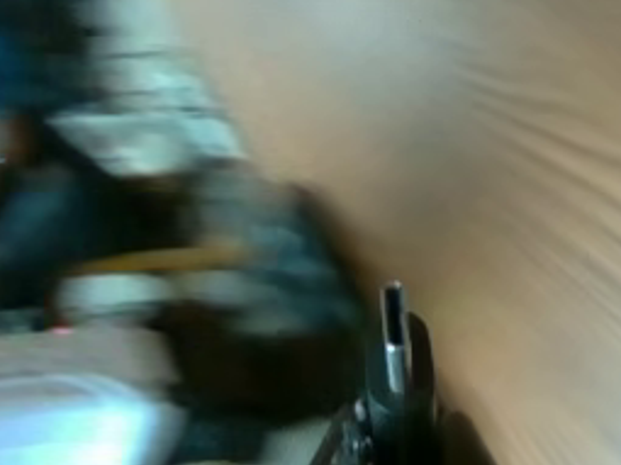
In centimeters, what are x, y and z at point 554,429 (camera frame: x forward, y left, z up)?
(40.7, -12.7, -10.3)

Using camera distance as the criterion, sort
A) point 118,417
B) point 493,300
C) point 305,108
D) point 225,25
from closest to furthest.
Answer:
point 118,417 → point 493,300 → point 305,108 → point 225,25

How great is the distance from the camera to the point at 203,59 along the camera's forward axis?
789mm

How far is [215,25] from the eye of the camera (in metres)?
0.759

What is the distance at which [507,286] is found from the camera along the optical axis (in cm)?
42.9

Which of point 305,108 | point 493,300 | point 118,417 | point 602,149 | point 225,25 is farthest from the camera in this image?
point 225,25

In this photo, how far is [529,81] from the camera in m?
0.398

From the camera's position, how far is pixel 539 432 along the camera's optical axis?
1.367ft

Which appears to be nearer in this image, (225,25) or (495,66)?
(495,66)

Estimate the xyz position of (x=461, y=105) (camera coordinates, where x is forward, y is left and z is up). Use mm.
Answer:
(449, -88, 74)

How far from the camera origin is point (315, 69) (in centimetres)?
59.9

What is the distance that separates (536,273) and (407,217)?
0.391 feet

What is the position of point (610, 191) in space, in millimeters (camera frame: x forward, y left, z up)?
(358, -142, 19)

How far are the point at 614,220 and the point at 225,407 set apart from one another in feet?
0.723

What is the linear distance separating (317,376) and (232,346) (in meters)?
0.059

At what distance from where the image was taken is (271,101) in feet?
2.186

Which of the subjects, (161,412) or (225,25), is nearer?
(161,412)

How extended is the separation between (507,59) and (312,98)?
0.726 ft

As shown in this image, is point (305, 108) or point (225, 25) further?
point (225, 25)

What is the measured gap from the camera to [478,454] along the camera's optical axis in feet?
0.261

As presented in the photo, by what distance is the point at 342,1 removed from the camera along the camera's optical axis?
1.819 ft

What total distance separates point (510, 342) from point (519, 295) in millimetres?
29

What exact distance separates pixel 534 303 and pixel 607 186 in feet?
0.268
